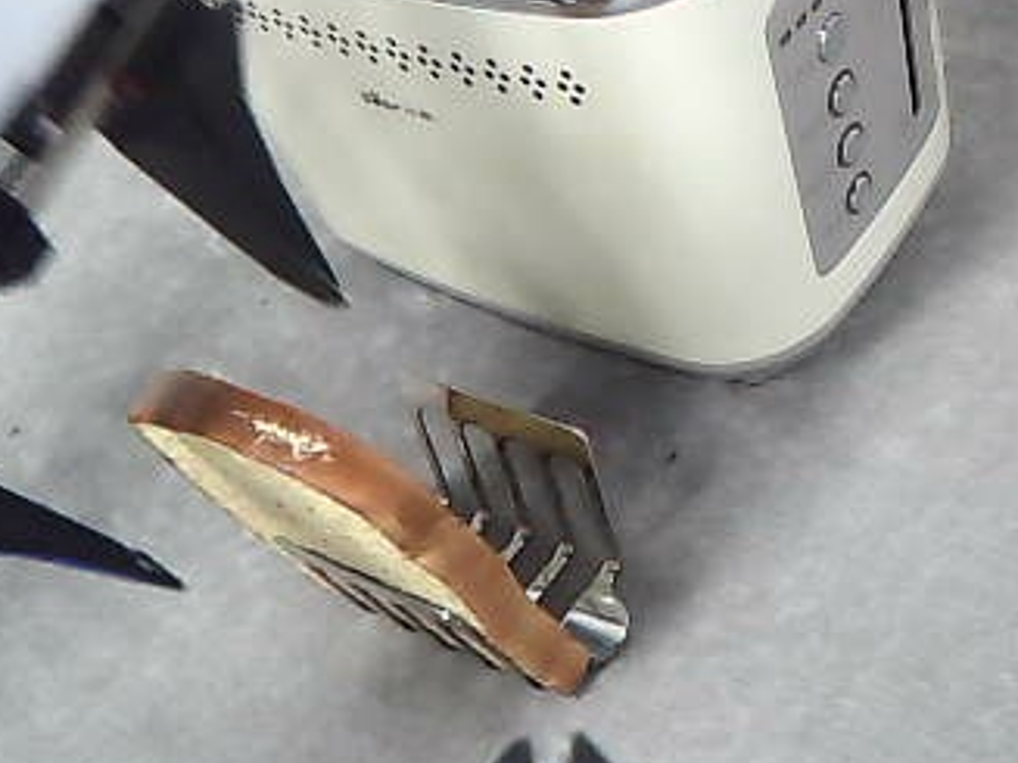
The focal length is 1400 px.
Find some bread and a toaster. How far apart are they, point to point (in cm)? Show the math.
Bread: pixel (300, 484), depth ≈ 35.7 cm
Toaster: pixel (593, 32), depth ≈ 37.5 cm
Difference in the image plane ≈ 14.2 cm
Depth difference = 37.5 - 35.7 = 1.8 cm
Distance = √(difference in the image plane² + depth difference²) = √(14.2² + 1.8²) = 14.3 cm
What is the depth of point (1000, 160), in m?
0.53
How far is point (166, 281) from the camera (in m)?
0.64
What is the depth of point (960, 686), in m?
0.42
